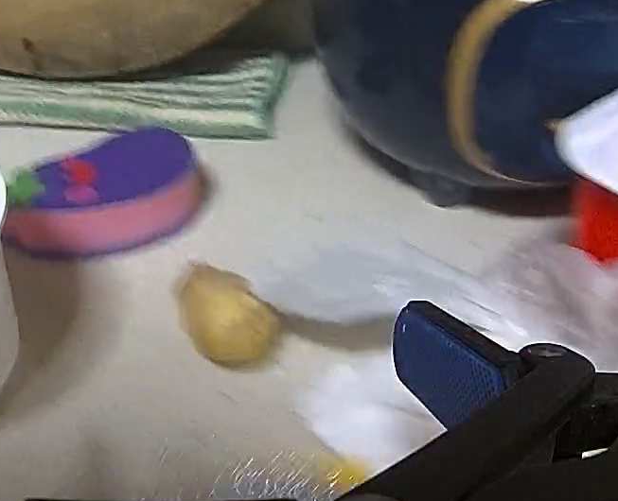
Where in the image can you see the purple-pink strawberry-shaped sponge?
Answer:
106,196
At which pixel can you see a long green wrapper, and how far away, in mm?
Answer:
Long green wrapper not visible
